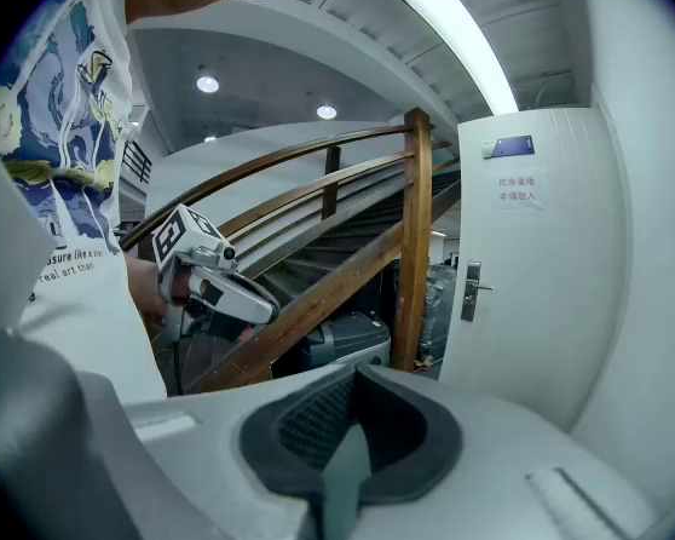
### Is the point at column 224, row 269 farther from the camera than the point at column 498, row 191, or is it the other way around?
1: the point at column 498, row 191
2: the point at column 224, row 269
1

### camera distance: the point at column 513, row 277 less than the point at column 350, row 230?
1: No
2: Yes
2

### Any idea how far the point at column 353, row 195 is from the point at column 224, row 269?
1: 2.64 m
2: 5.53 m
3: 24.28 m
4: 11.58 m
1

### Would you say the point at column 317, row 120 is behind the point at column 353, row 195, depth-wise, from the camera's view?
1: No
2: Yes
1

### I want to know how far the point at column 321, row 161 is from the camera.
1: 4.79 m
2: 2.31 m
2

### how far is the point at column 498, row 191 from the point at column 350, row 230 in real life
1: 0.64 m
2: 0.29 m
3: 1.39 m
3

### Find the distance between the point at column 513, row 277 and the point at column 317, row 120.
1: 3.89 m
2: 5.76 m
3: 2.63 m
3

